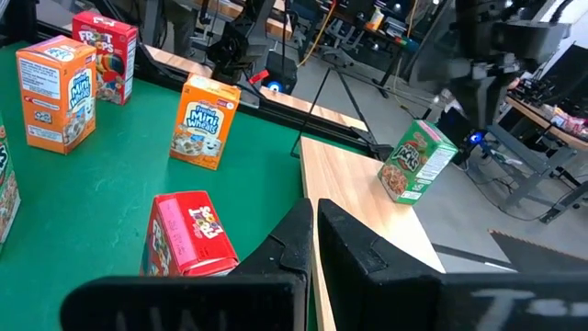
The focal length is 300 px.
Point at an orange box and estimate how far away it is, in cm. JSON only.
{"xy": [56, 63], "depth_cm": 30.5}
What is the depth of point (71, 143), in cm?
37.2
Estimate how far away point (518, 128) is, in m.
3.12
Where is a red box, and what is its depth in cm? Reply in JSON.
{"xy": [188, 249], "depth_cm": 19.7}
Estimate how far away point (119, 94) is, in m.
0.48
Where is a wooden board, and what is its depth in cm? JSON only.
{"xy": [340, 178], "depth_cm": 49.1}
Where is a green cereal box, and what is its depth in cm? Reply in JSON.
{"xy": [424, 153], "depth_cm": 44.4}
